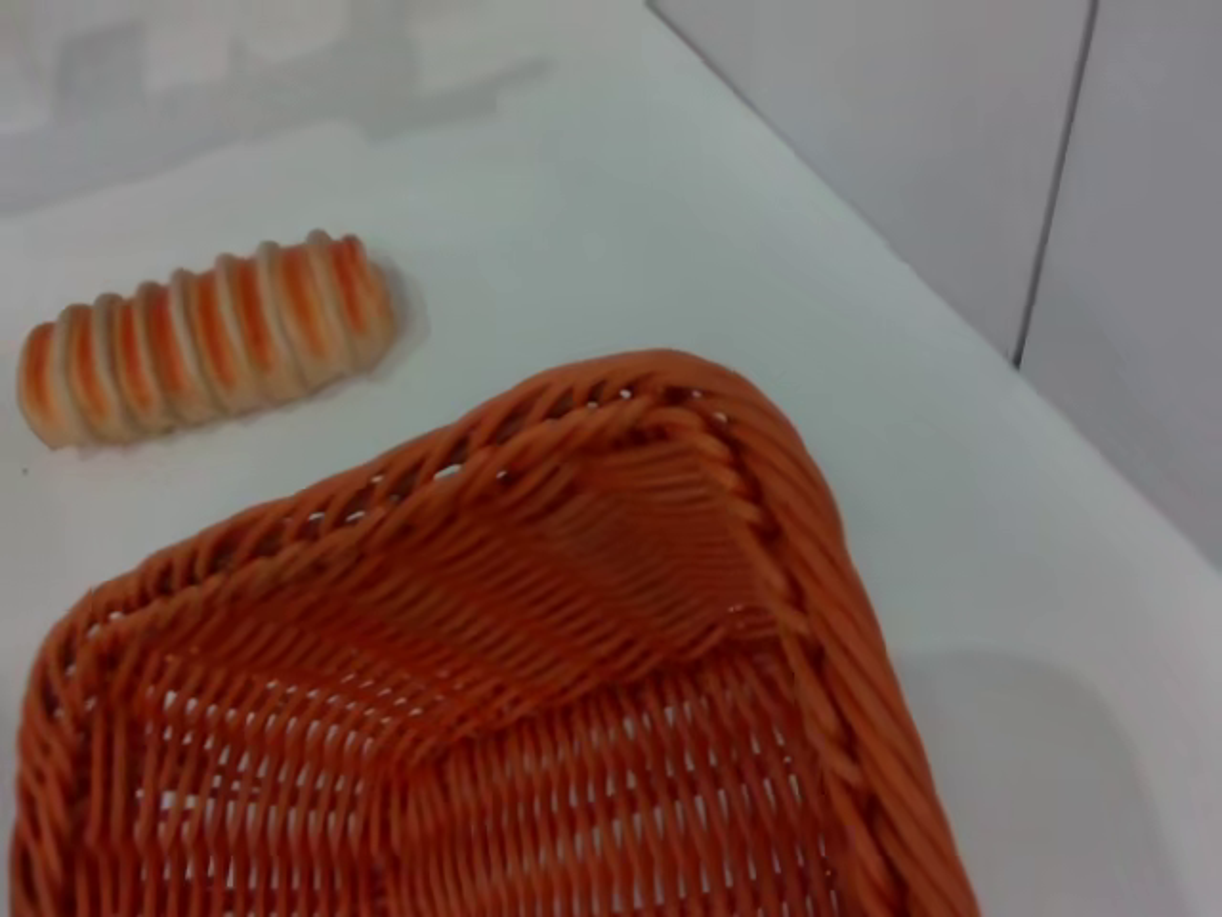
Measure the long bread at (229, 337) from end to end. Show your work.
Real size: about 13.8 cm
Endpoints: (20, 400), (391, 289)
Apparent size = sqrt((391 - 20)^2 + (400 - 289)^2) = 387 px
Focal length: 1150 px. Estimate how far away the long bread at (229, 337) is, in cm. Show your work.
Depth = focal length * real size / apparent size = 1150 * 13.8 / 387 = 41.0 cm
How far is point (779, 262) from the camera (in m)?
0.454
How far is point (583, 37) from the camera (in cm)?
54.0
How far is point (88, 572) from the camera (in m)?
0.423
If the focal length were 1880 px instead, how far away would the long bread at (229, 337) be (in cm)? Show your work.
Depth = focal length * real size / apparent size = 1880 * 13.8 / 387 = 67.0 cm
